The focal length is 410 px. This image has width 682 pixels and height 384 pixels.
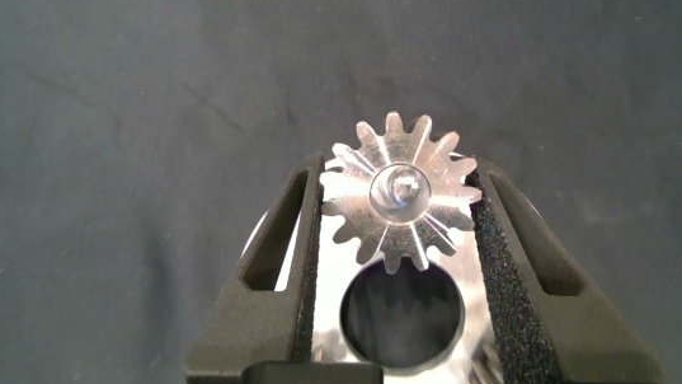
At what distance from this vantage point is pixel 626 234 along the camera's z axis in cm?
17.3

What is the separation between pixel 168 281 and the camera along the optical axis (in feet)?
0.577

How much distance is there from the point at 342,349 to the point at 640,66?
0.175m

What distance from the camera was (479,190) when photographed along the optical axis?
10.6 cm

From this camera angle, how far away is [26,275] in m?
0.177

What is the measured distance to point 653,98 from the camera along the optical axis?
0.171 m

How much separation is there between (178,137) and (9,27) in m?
0.082

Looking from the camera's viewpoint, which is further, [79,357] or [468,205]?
[79,357]

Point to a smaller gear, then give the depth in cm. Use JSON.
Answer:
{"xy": [399, 188], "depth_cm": 11.0}

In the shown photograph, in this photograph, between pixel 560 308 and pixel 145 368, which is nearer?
pixel 560 308

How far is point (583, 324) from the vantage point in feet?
0.230

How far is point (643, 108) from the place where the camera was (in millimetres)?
171

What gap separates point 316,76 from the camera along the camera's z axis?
171mm

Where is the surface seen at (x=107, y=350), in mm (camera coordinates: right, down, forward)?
(-98, 66, 178)

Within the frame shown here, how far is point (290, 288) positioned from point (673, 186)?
18.3cm

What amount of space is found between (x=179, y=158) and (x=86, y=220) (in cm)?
4.6

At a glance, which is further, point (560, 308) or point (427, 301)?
point (427, 301)

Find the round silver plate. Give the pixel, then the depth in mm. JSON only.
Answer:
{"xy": [330, 286], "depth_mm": 167}

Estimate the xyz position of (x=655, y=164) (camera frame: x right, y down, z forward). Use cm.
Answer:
(13.8, -1.2, 17.2)
